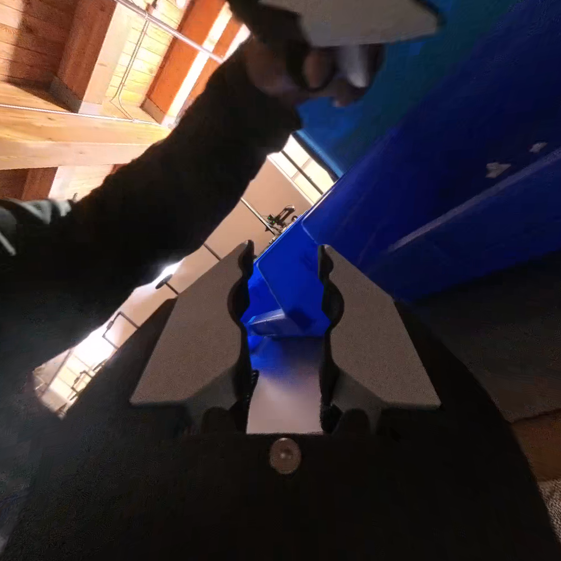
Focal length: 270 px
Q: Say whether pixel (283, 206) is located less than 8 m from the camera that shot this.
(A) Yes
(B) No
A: (A) Yes
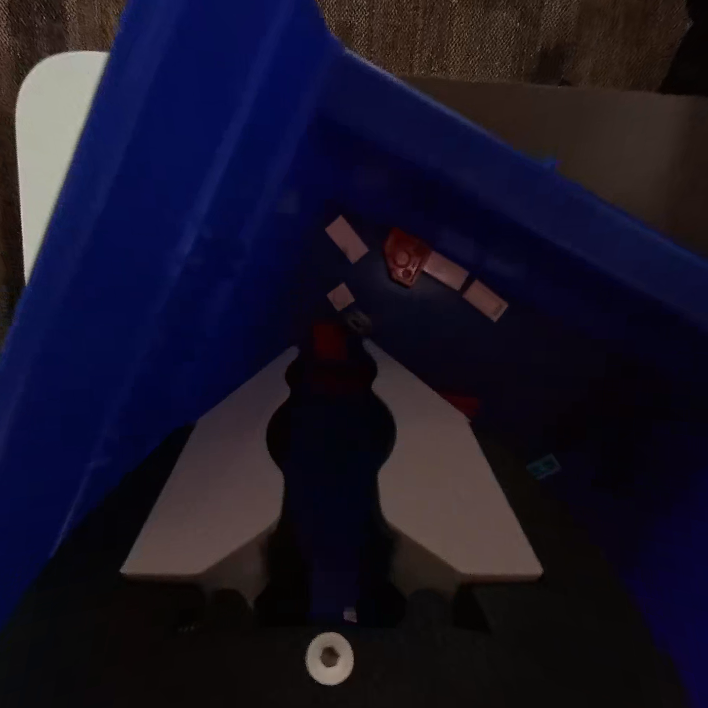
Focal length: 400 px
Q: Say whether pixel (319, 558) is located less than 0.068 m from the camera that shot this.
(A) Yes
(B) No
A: (B) No
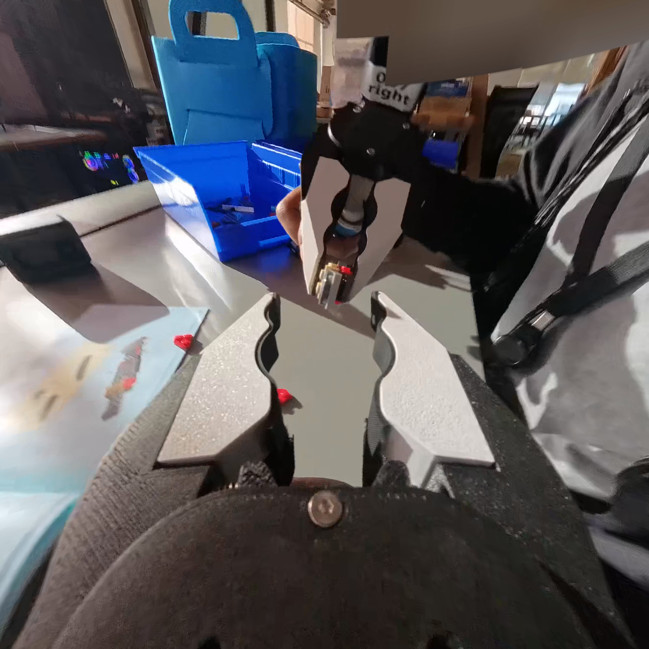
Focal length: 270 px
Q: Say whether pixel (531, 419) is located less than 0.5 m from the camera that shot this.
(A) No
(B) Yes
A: (B) Yes
